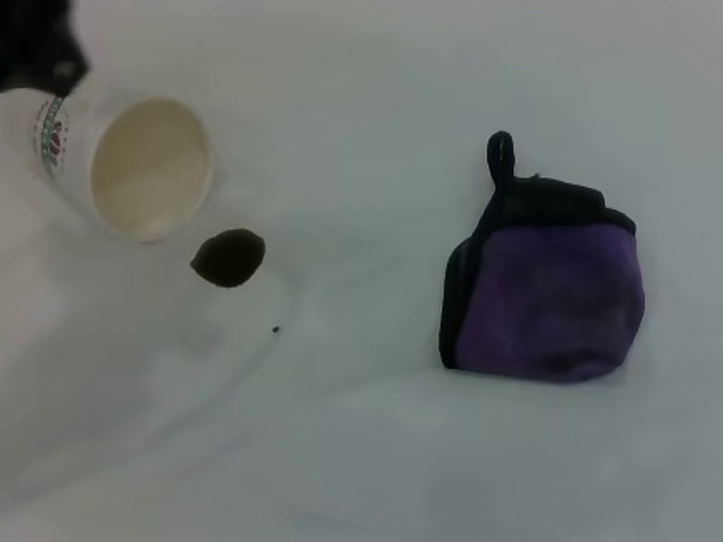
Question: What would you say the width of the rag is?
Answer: About 11.4 cm.

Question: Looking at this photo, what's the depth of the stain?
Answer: About 61.9 cm.

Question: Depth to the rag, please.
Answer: About 56.1 cm.

